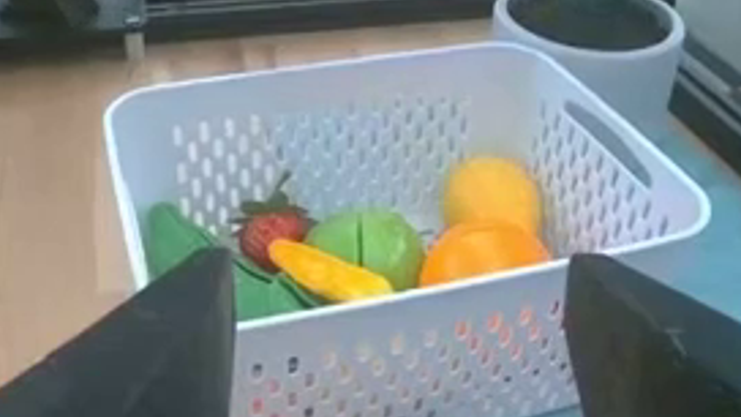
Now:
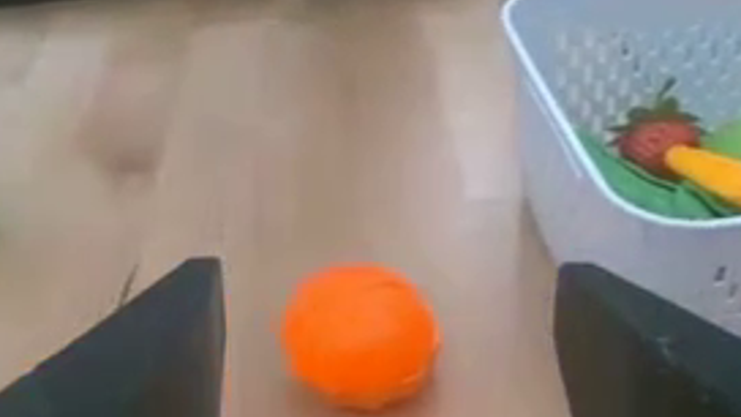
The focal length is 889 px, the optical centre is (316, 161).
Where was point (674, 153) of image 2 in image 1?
[275, 246]
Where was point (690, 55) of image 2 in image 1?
[306, 150]
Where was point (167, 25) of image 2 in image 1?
out of view
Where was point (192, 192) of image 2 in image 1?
out of view
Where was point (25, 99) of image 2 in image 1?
out of view
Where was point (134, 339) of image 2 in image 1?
on the gripper
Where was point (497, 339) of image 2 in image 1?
out of view
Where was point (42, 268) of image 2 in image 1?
out of view
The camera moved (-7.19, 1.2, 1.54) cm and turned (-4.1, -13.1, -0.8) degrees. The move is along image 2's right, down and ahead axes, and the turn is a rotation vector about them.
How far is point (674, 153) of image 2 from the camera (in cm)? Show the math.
Match in image 1: (275, 246)
Lens distortion: small
Corrected for the turn = (275, 246) rotated by (4.1, 13.1, 0.8) degrees = (479, 184)
Shift in x = 479 − 674 = -195 px
Pixels from centre = 479 − 316 = 163 px
Depth = (focal length × move right − pixels from centre × move ahead) / shift = (889 × (-7.19) − 163 × 1.54) / (-195) = (-6391.91 − 251.02) / (-195) = -6642.93 / (-195) = 34.1 cm
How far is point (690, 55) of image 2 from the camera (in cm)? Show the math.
Match in image 1: (306, 150)
Lens distortion: small
Corrected for the turn = (306, 150) rotated by (4.1, 13.1, 0.8) degrees = (513, 86)
Shift in x = 513 − 690 = -177 px
Pixels from centre = 513 − 316 = 197 px
Depth = (focal length × move right − pixels from centre × move ahead) / shift = (889 × (-7.19) − 197 × 1.54) / (-177) = (-6391.91 − 303.38) / (-177) = -6695.29 / (-177) = 37.8 cm
